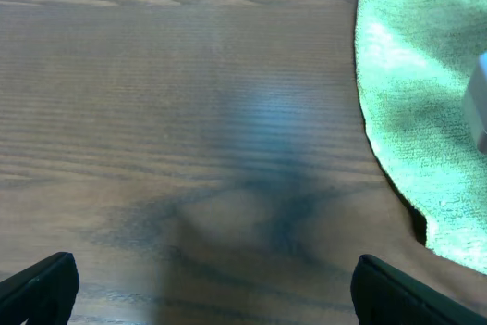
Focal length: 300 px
Relative to the gripper, how far over to the left or right is the green cloth at pixel <424, 33>? Measure in metres. Reply in plain English. -> Laterally, the green cloth at pixel <424, 33> lies away from the gripper tips by 0.186 metres right.
The green cloth at pixel <424, 33>: still ahead of the fingertips after they advance 0.1 metres in the direction they face? -> Yes
vertical offset, wrist-cam image, gripper line to the green cloth at pixel <424, 33>
Measure in metres. Reply in plain English. -> In the tool frame, the up-or-down offset from the tool line to the green cloth at pixel <424, 33> is 0.059 metres up.
